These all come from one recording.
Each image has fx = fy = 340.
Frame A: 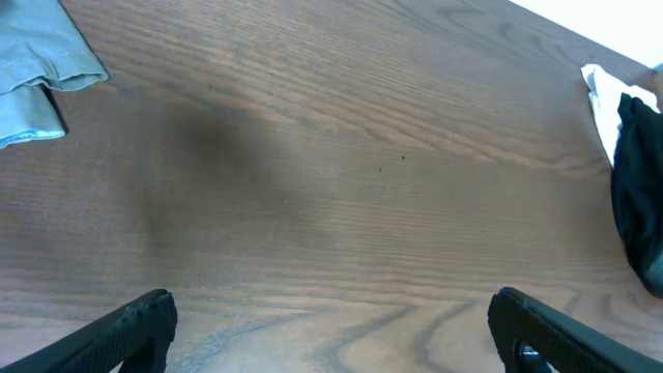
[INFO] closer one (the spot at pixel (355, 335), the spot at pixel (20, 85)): the spot at pixel (20, 85)
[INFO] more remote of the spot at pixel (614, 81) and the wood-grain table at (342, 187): the spot at pixel (614, 81)
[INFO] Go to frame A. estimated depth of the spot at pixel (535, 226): 45.5 cm
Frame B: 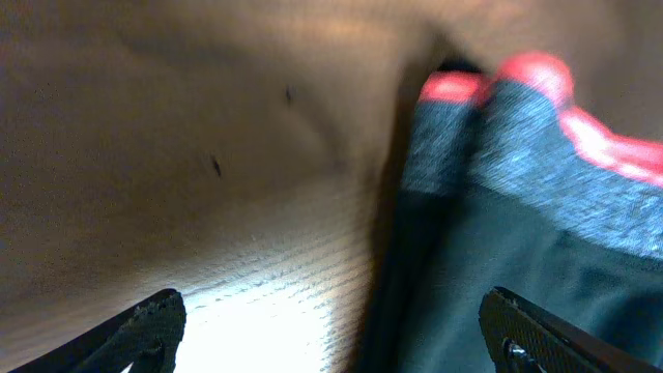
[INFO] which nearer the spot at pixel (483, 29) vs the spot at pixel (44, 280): the spot at pixel (44, 280)
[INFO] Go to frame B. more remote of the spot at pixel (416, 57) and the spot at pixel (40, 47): the spot at pixel (416, 57)
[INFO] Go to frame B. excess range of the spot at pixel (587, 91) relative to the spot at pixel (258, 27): 8.4 cm
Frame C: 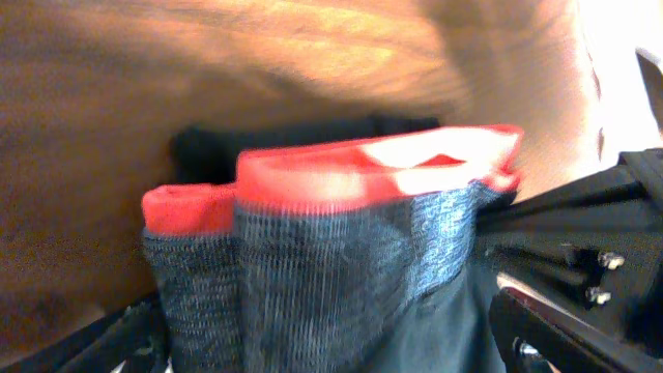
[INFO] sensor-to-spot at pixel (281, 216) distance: 8.6 cm
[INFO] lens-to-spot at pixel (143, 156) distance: 9.5 cm
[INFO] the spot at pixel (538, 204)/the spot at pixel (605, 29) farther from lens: the spot at pixel (605, 29)
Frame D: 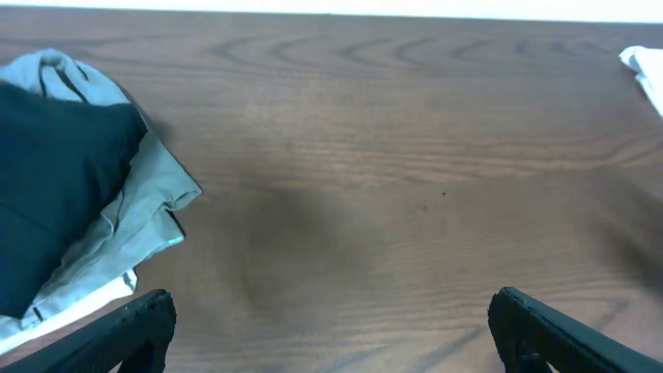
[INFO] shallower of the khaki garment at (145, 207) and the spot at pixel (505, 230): the khaki garment at (145, 207)
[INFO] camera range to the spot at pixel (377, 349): 33.4 cm
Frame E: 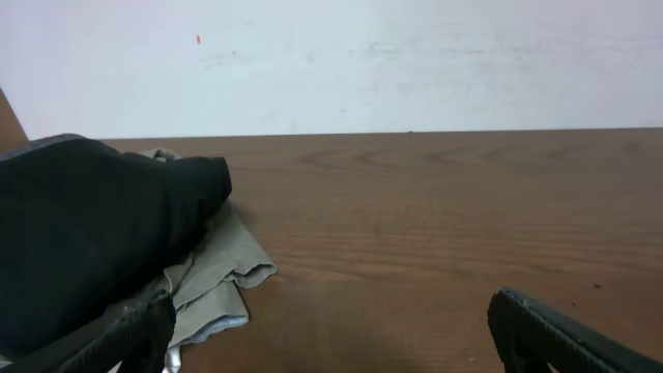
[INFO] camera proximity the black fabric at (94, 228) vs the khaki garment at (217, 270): the black fabric
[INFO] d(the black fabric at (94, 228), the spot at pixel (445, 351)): 26.3 cm
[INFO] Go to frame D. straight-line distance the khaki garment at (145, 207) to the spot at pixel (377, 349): 27.6 cm
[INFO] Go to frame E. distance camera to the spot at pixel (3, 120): 59.1 cm
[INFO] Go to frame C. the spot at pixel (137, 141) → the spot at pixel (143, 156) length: 0.5 cm
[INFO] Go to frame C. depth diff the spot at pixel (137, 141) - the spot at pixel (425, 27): -8.8 cm
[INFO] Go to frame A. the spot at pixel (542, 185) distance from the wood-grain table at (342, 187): 33.0 cm
